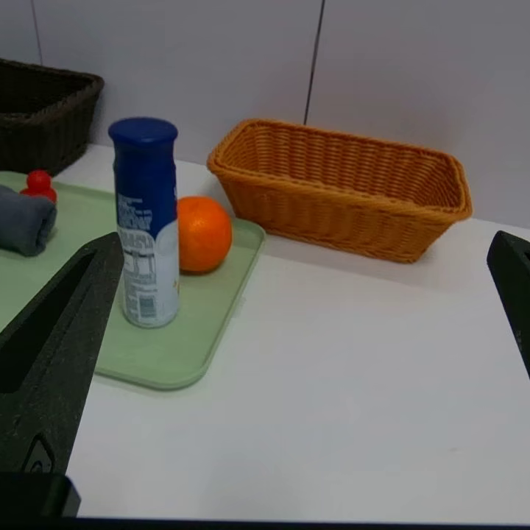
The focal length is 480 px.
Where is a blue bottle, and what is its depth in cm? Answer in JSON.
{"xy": [143, 135], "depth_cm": 32.7}
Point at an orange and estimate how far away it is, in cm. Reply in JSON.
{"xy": [205, 229], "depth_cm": 46.0}
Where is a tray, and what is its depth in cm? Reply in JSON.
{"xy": [159, 358], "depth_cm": 40.0}
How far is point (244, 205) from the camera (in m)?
0.557
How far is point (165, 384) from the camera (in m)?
0.370
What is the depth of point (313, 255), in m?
0.555
